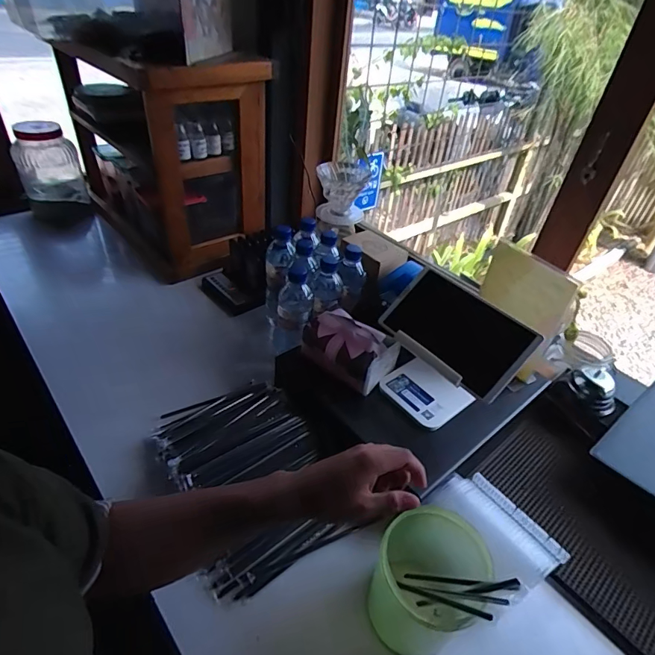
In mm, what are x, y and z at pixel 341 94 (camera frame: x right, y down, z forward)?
(32, -543, 998)

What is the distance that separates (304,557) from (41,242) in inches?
42.29

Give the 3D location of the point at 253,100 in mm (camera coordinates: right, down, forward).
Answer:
(-154, -471, 889)

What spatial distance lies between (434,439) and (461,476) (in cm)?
6.3

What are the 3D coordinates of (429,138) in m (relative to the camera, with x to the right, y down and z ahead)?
(0.554, -1.028, 2.331)

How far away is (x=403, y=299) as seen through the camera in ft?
2.234

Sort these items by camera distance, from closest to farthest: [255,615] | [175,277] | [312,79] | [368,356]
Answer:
[255,615] < [368,356] < [312,79] < [175,277]

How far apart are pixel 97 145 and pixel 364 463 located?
42.65 inches

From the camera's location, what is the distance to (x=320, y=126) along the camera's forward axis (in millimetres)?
1067

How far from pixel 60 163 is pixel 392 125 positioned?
1.578 meters

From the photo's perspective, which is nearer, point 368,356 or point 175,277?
point 368,356

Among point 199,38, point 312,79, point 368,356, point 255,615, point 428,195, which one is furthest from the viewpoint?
point 428,195

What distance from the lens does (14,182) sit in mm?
1142

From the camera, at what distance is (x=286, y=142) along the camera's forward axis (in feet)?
3.602

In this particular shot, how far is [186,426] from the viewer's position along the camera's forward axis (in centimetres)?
68.7

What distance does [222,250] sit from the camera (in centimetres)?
103.6

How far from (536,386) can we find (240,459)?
51.5 cm

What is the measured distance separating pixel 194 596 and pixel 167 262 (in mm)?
741

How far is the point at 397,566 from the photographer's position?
22.85 inches

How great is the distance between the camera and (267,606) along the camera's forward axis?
1.737 feet

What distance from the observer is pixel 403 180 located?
2315mm

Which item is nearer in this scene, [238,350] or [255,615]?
[255,615]

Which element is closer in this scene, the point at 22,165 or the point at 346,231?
the point at 346,231
